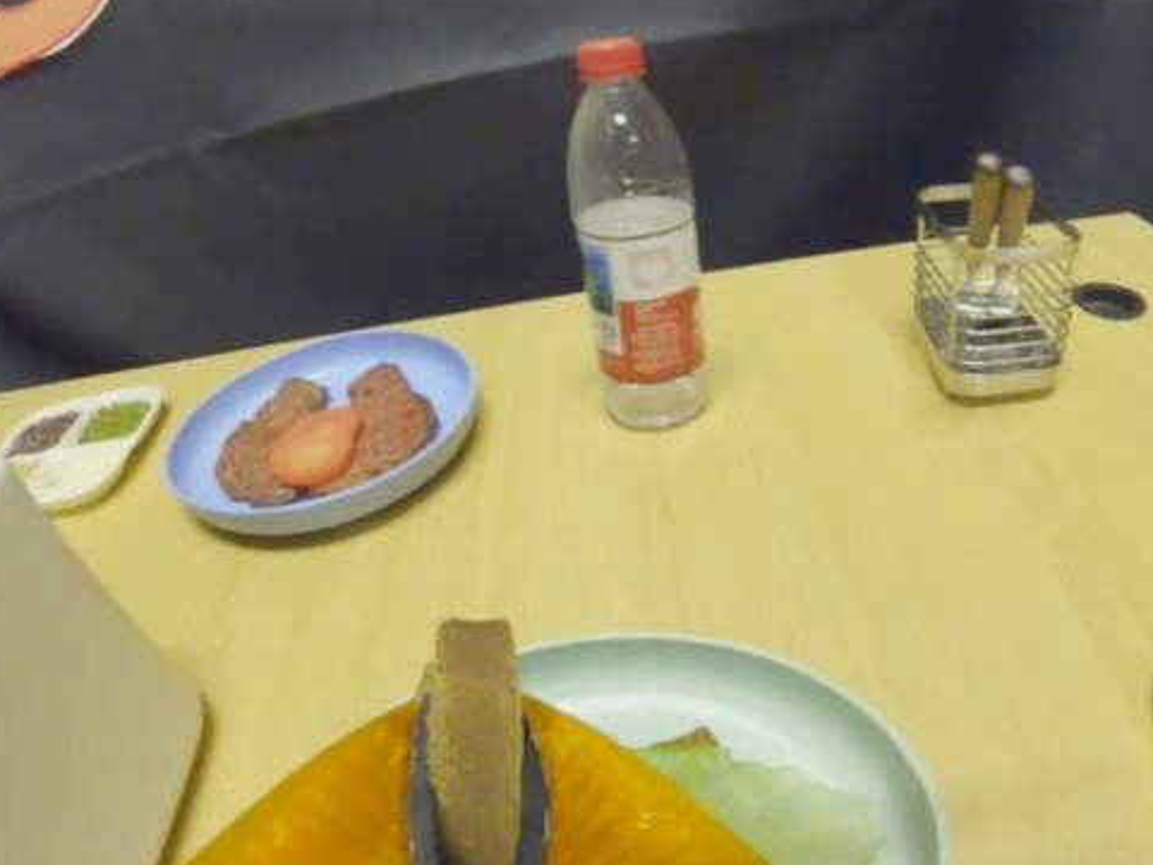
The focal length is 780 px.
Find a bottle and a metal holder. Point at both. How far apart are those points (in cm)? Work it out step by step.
Bottle: at (629, 164), depth ≈ 36.4 cm
Metal holder: at (993, 295), depth ≈ 38.3 cm
Gap across the image ≈ 23.8 cm
Depth gap = 38.3 − 36.4 = 1.9 cm
Straight-line distance = √(gap across the image² + depth gap²) = √(23.8² + 1.9²) = 23.9 cm
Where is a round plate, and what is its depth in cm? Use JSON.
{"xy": [322, 360], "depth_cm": 56.8}
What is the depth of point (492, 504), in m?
0.41
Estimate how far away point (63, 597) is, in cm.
22.2
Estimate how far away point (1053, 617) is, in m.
0.24
